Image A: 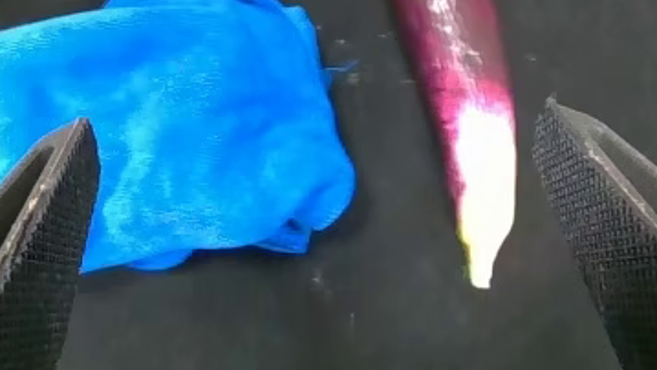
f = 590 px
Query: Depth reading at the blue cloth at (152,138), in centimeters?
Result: 22.5
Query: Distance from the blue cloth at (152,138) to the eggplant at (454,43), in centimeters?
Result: 14.0
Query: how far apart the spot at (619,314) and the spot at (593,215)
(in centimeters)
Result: 1.6
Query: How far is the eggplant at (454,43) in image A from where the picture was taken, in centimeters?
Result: 26.9
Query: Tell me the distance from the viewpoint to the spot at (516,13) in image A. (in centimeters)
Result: 31.5
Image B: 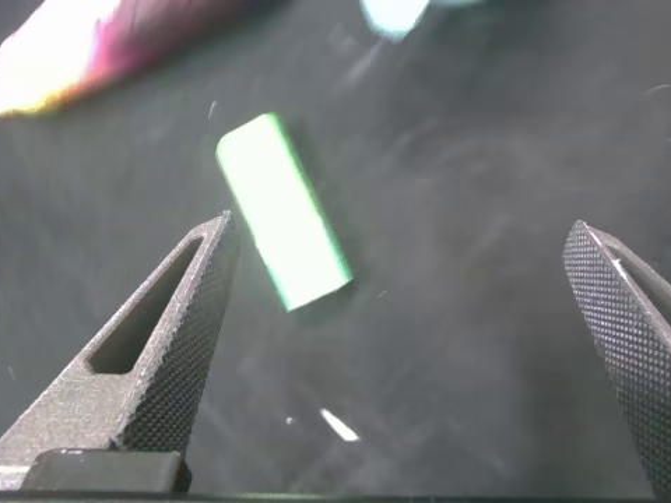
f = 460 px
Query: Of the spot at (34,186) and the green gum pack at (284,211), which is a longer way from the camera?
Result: spot at (34,186)
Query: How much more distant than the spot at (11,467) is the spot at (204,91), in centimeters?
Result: 15.3
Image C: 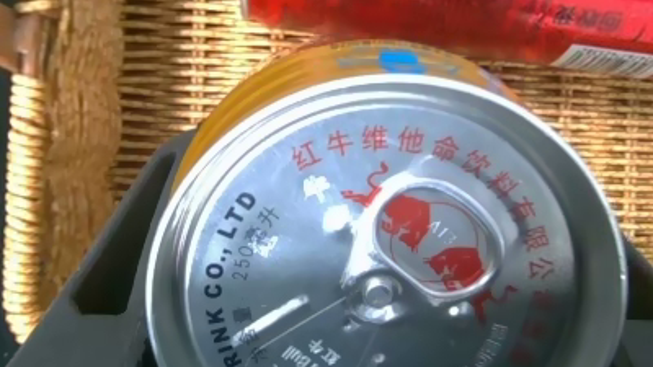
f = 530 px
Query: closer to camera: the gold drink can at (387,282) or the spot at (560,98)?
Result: gold drink can at (387,282)
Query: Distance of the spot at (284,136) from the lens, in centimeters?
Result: 7.3
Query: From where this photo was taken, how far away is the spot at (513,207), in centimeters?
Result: 7.5
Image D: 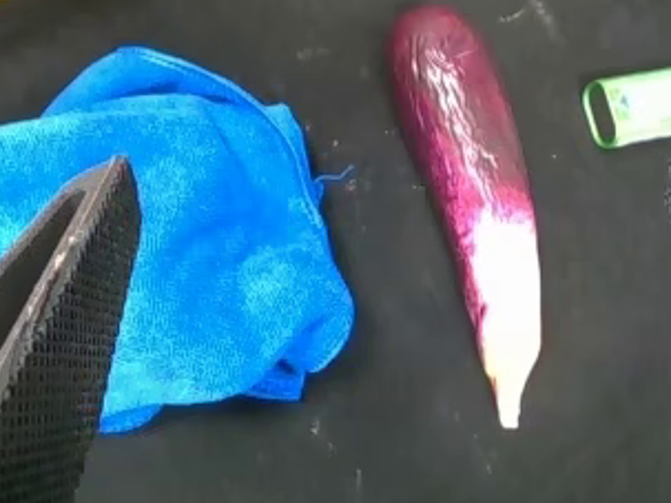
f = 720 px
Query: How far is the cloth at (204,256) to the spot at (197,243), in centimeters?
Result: 0.5
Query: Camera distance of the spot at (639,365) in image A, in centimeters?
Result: 9.7
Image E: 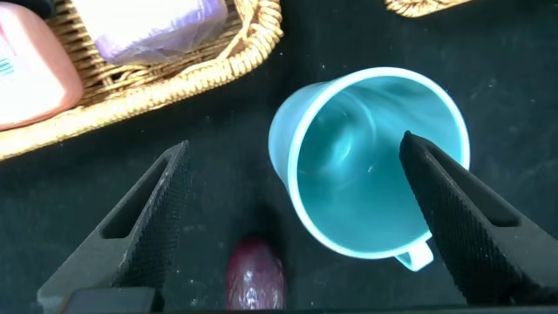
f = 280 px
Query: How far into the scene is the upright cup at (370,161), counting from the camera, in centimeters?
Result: 17.5
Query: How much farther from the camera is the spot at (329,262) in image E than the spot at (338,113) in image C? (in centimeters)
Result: 15.5
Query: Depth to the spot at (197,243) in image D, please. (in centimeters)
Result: 24.6
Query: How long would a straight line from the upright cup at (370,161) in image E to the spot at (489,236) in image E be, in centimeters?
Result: 10.6
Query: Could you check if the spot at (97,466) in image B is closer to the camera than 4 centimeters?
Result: No
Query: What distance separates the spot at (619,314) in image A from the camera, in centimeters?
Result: 10.1
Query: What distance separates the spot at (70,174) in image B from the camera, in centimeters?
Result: 23.4
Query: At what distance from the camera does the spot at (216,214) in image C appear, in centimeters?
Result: 7.4
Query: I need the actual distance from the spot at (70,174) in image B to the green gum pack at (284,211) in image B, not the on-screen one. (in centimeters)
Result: 11.8
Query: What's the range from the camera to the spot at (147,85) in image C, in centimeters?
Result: 20.6
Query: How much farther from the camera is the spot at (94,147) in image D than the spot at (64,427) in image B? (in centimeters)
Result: 16.1
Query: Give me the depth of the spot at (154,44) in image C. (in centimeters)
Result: 20.6
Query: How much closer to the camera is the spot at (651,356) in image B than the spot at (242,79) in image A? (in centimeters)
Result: 16.4
